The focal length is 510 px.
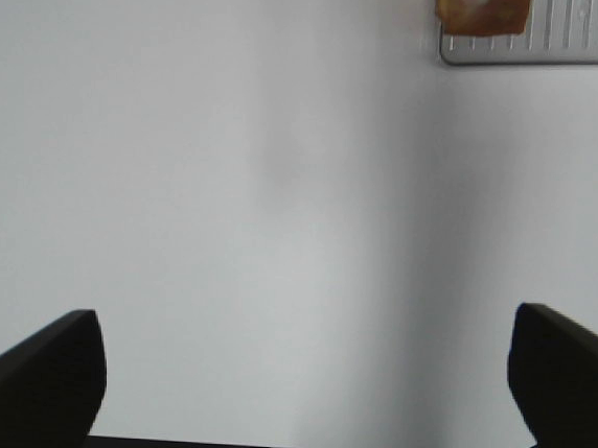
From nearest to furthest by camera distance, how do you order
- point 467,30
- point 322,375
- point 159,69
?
point 467,30, point 159,69, point 322,375

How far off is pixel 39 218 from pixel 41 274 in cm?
3.8

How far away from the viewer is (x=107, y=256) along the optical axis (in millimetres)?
351

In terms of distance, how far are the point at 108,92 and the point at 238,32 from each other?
9.2 cm

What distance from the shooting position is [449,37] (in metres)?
0.31

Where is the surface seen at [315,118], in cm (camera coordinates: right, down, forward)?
(1.0, -6.7, 32.4)

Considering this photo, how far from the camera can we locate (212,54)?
0.32m

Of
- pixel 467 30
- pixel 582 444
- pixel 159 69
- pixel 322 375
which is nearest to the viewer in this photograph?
pixel 582 444

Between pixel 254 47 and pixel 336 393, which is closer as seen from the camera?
pixel 254 47

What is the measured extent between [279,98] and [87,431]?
9.64 inches

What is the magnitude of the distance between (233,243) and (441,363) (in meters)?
0.16

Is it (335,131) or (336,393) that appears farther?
(336,393)

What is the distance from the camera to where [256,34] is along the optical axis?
0.32 m

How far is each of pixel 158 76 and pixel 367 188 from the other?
15.1 centimetres

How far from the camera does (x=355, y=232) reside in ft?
1.09

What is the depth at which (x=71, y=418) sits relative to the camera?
4.20 inches

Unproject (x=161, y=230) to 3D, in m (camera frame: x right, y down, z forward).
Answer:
(-0.091, 0.004, 0.344)

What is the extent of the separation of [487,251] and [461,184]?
0.05 m

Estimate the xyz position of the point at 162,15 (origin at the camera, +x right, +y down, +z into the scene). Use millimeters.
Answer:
(-85, -130, 321)

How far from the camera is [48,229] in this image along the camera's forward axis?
35.1 cm

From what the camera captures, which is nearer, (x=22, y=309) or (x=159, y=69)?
(x=159, y=69)

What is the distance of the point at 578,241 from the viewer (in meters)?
0.32

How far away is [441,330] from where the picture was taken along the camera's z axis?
0.34 m
